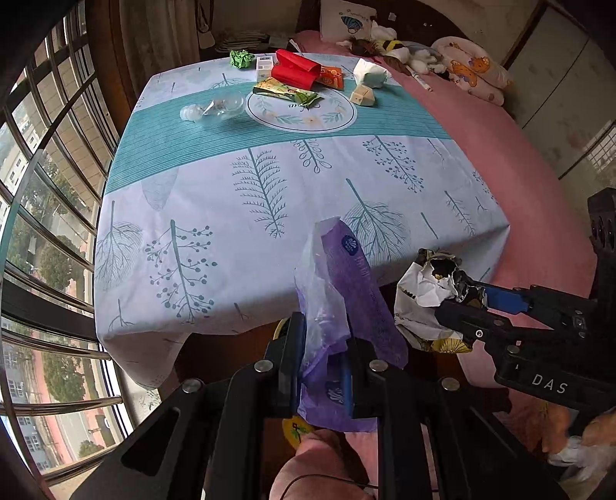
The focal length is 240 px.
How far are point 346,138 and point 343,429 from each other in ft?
1.201

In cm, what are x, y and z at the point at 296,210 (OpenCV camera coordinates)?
(-2.4, -5.9, 26.4)

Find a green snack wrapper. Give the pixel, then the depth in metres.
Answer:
[287, 92], 0.331 metres

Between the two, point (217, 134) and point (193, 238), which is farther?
point (217, 134)

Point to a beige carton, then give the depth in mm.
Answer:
[364, 96], 365 mm

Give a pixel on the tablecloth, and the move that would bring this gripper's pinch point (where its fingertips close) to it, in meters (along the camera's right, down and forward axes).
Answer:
(250, 215), offset (-0.073, -0.087, 0.121)

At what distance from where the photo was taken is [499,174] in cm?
67.0

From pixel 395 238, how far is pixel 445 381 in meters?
0.221

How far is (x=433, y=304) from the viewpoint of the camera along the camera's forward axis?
0.453ft

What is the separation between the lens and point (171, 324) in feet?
0.663

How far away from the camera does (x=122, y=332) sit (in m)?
0.180

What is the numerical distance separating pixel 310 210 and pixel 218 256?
0.115 metres

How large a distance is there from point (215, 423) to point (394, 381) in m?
0.065

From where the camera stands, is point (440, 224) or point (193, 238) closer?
point (193, 238)

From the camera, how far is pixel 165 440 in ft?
0.152

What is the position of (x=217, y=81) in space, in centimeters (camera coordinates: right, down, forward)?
(-21.5, -39.2, 36.4)

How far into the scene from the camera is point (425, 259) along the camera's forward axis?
0.150 meters

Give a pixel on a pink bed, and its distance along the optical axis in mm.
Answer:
(501,162), 723 mm

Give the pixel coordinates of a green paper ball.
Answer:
(241,59)

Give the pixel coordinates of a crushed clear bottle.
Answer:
(214, 110)

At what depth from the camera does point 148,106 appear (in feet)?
1.018

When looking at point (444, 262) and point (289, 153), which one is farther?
point (289, 153)

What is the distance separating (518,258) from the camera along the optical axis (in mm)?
517
